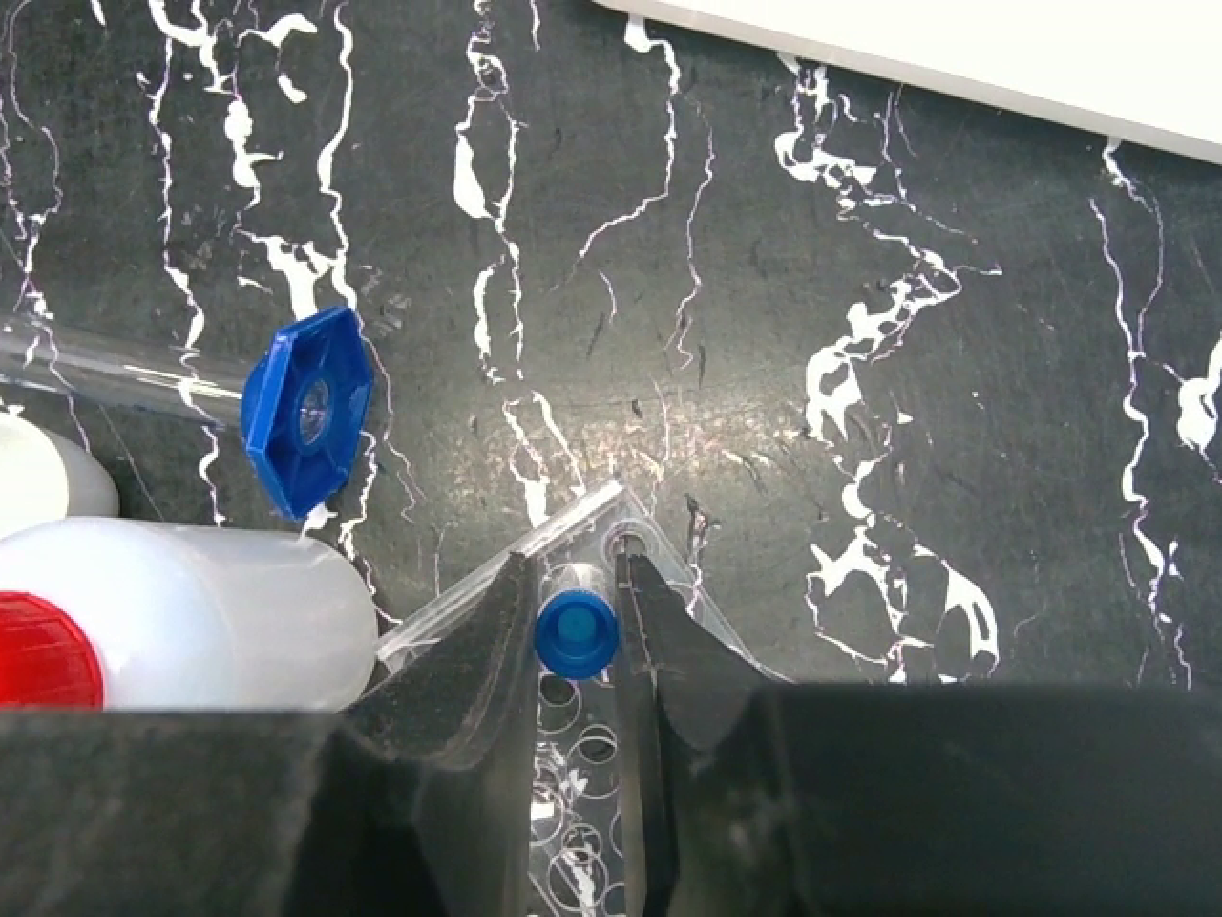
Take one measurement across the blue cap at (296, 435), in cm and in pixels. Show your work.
Physical size ≈ 5.1 cm
Endpoints: (279, 509), (326, 310)
Size in pixels = √((326 - 279)² + (509 - 310)²) = 204 px
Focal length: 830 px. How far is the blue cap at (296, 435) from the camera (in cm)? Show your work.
Depth = focal length · physical size / size in pixels = 830 · 5.1 / 204 = 20.8 cm
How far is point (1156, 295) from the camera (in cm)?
24.3
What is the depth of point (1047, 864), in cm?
3.0
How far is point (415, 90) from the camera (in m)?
0.256
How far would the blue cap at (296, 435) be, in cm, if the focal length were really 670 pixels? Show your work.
Depth = focal length · physical size / size in pixels = 670 · 5.1 / 204 = 16.7 cm
